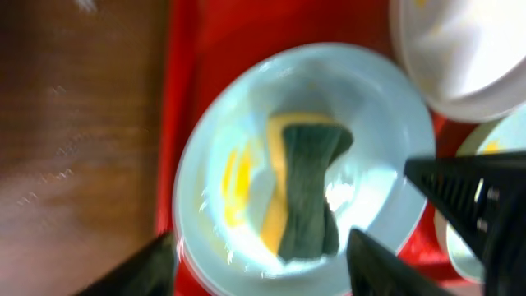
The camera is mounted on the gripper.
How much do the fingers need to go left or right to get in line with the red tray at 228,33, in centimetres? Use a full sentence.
To line the gripper up with the red tray at 228,33, it needs to move 2.0 cm left.
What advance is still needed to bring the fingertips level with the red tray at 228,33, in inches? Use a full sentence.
The approach depth from the fingertips to the red tray at 228,33 is about 3.9 in.
